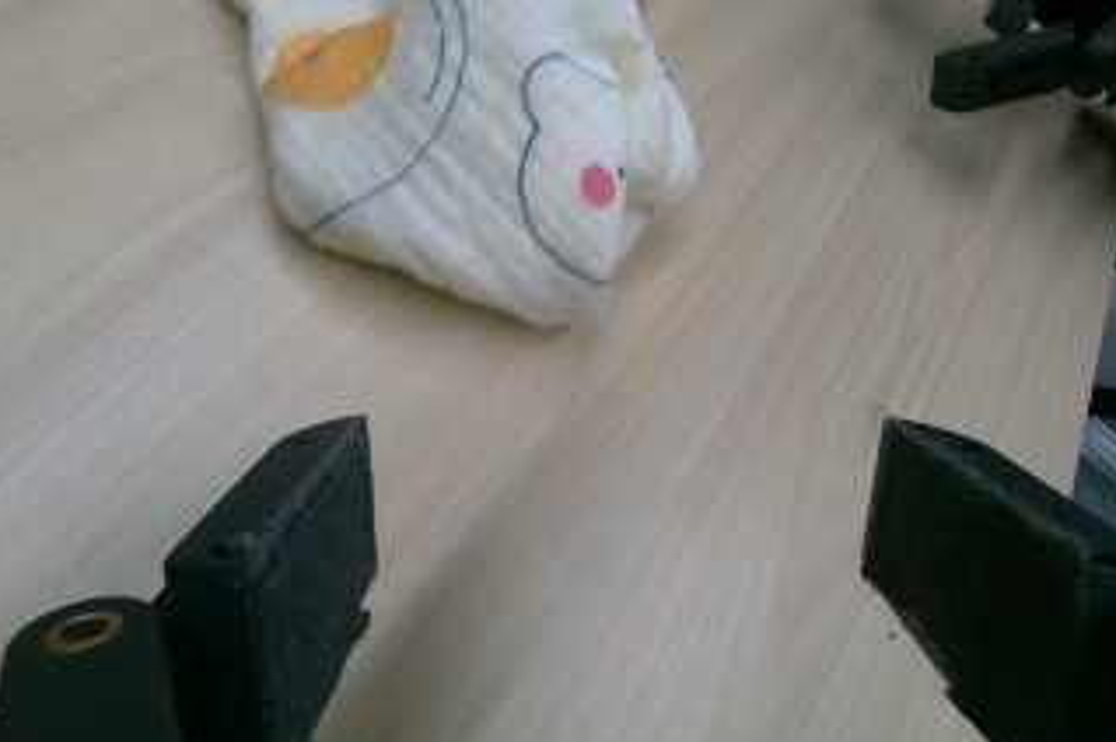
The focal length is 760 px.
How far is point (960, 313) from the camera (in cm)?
24.7
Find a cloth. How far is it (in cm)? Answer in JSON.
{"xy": [481, 138], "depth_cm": 15.3}
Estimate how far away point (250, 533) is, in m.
0.071
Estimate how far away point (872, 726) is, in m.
0.170
